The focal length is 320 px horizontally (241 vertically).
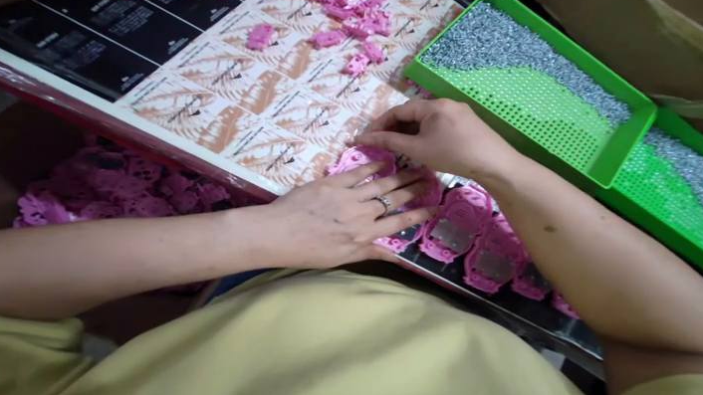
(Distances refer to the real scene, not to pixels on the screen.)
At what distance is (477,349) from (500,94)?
282 mm

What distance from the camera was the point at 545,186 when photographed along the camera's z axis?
202 mm

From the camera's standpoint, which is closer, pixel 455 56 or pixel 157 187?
pixel 455 56

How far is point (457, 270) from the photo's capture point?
29.9 centimetres

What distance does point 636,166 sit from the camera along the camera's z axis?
1.157 feet

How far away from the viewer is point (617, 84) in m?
0.314

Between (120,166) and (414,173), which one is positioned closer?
(414,173)

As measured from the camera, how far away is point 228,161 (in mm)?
247

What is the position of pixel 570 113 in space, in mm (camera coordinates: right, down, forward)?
(234, -120, 324)

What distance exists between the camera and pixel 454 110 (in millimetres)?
213

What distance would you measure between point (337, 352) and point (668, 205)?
0.417 m

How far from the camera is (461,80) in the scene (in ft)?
0.949

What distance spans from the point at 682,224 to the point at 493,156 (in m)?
0.338

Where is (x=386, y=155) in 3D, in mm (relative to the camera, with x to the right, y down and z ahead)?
(31, -50, 273)

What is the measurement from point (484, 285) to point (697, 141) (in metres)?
0.335

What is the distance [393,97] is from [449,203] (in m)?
0.139

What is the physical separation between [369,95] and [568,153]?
0.732ft

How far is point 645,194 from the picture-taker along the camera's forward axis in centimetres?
35.2

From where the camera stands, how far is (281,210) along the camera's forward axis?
0.220m

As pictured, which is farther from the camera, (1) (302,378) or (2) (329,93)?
(2) (329,93)

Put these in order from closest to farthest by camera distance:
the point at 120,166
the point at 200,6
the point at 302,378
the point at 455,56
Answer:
the point at 302,378 → the point at 200,6 → the point at 455,56 → the point at 120,166

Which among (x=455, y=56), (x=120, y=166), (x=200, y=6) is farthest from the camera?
(x=120, y=166)

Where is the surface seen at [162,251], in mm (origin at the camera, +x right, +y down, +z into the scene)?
(-112, 41, 196)
